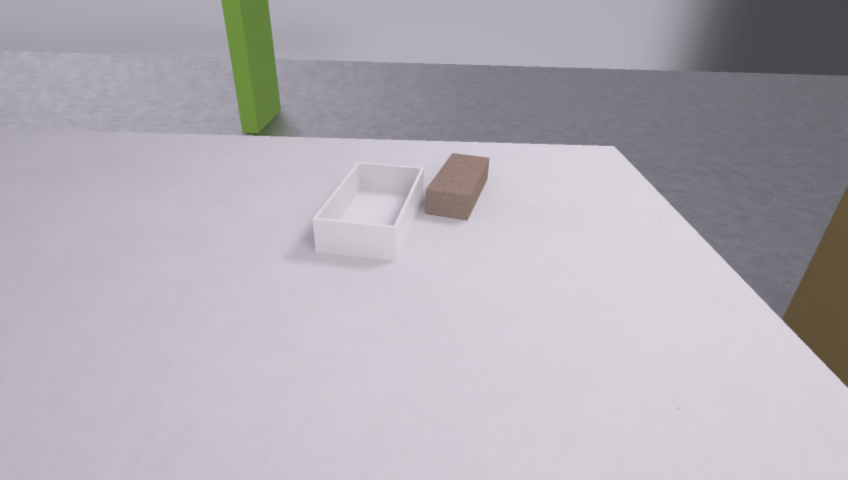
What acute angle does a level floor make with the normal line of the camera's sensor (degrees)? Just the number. 30
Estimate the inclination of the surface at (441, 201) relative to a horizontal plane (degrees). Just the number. 90
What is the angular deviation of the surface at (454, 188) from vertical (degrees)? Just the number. 88
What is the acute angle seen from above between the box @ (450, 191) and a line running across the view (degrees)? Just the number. 73
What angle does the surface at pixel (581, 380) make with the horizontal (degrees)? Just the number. 0
